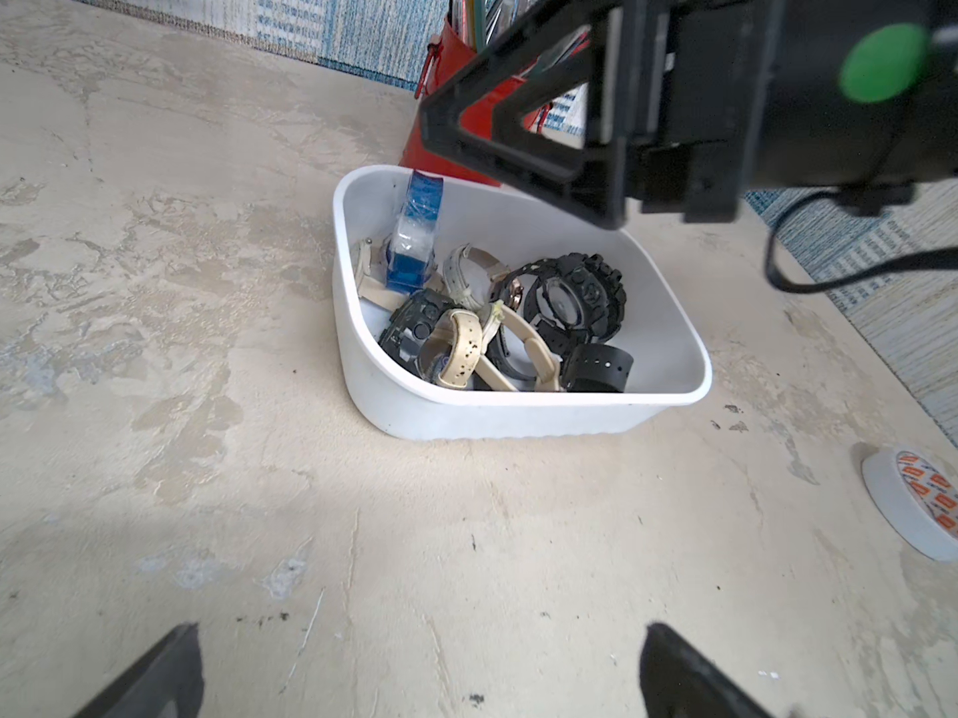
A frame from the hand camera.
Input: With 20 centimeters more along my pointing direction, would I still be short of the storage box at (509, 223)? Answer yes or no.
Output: Yes.
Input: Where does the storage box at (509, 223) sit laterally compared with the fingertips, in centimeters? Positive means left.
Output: -6.2
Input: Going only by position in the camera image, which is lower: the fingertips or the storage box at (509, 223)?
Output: The fingertips.
